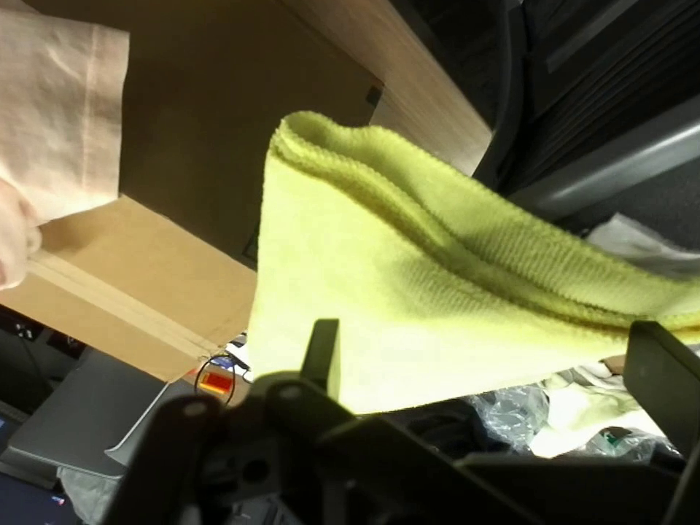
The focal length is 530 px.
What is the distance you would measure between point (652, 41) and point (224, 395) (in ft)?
4.24

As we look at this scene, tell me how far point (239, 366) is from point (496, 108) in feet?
3.09

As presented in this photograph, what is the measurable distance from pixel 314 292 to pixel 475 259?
6.8cm

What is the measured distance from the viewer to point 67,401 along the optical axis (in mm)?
1643

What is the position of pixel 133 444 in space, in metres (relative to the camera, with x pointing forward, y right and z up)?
(1.521, -0.597, -0.505)

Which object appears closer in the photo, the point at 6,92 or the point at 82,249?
the point at 6,92

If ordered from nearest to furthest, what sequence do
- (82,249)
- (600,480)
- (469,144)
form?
(600,480) < (82,249) < (469,144)

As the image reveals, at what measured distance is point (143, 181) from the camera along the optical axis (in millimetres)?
365

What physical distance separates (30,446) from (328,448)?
1830 millimetres

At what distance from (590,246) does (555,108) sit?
39.0 centimetres

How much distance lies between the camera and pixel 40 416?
1.62m

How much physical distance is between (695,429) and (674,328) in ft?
0.14

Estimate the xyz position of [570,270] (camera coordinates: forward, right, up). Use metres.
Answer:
(0.143, 0.060, -0.002)

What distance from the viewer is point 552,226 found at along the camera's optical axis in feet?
0.46

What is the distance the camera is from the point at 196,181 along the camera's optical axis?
0.39m

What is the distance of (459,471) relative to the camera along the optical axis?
0.08 metres

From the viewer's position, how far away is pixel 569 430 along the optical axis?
2.786 ft

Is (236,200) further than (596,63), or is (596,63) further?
(596,63)

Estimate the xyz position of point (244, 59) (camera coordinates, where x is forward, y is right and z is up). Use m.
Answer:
(0.453, -0.087, 0.169)

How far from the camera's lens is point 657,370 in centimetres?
13.7

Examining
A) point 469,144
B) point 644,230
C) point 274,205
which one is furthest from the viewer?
point 469,144

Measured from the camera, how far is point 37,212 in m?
0.37

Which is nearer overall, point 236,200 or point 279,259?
point 279,259
